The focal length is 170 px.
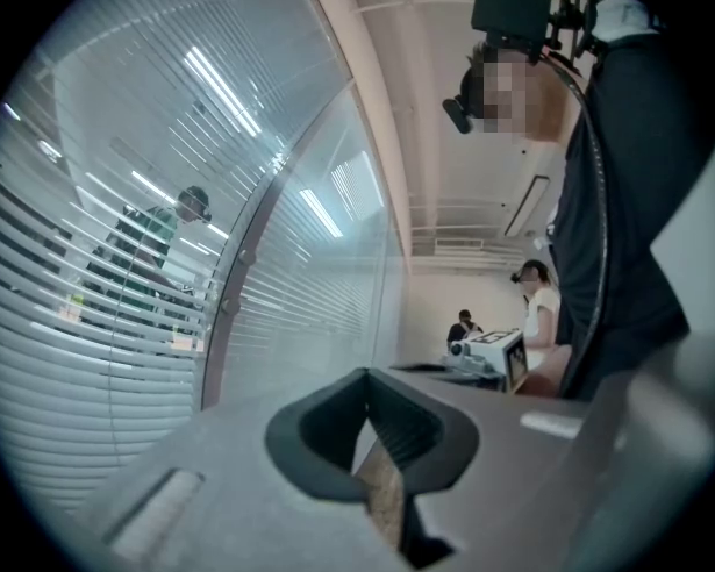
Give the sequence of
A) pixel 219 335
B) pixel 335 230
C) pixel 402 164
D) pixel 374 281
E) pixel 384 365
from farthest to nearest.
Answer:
pixel 402 164
pixel 384 365
pixel 374 281
pixel 335 230
pixel 219 335

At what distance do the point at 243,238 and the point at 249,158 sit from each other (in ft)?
0.626

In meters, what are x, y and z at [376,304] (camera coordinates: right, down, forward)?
(0.137, 0.133, 1.281)

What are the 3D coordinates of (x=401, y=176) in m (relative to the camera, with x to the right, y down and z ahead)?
(0.638, -1.585, 2.242)

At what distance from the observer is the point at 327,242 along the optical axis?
24.62 inches

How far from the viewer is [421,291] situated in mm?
3582

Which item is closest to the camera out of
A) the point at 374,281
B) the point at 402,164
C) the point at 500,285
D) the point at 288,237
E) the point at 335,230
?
the point at 288,237

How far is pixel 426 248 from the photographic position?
3690 millimetres

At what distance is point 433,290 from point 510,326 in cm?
174.9

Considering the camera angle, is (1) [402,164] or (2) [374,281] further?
(1) [402,164]

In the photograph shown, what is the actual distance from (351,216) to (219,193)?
2.040ft

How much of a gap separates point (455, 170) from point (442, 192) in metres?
0.468

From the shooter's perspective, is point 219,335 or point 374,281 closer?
point 219,335

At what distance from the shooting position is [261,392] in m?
0.353

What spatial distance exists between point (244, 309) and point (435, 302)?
3.593m

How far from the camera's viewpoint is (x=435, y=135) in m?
1.744

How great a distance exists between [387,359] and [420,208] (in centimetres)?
277.6

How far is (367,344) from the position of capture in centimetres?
112.2

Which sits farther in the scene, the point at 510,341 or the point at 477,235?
the point at 477,235

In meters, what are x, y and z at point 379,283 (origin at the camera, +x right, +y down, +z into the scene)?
(0.170, -0.022, 1.339)

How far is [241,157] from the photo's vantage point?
28.6 centimetres

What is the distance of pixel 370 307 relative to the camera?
115.3 centimetres

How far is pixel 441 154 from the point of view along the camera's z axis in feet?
6.570
